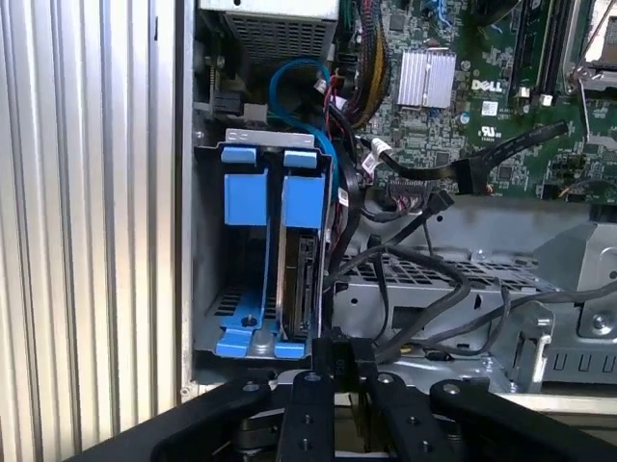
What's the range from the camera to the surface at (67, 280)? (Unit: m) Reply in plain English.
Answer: The camera is separated from the surface at (67, 280) by 0.358 meters.
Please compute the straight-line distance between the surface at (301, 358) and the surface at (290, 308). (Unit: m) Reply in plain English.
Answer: The surface at (290, 308) lies at a distance from the surface at (301, 358) of about 0.028 meters.
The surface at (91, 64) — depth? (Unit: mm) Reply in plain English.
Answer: The depth of the surface at (91, 64) is 324 millimeters.
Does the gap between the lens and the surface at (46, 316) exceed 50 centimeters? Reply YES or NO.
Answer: NO
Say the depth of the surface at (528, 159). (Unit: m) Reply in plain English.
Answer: The distance from the camera to the surface at (528, 159) is 0.330 meters.
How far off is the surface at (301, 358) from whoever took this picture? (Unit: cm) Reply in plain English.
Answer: The depth of the surface at (301, 358) is 20.9 centimeters.
